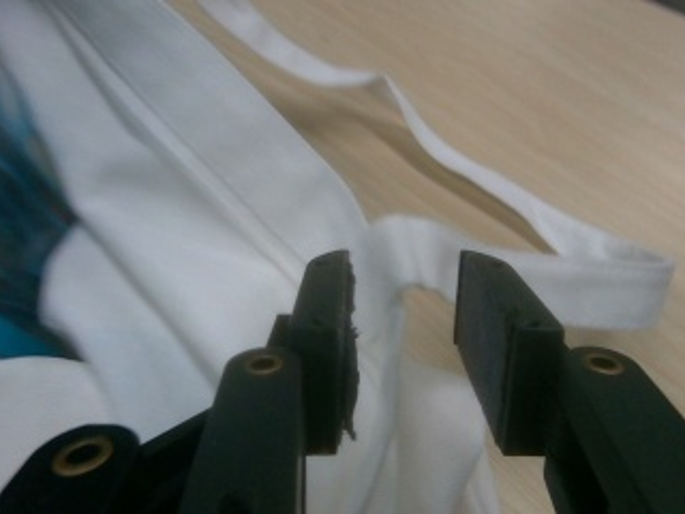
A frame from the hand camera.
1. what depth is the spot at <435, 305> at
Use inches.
7.6
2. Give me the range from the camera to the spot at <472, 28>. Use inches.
11.8
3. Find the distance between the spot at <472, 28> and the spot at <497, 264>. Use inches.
10.3
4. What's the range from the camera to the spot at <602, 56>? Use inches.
10.9
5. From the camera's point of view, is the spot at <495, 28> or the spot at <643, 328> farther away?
spot at <495, 28>
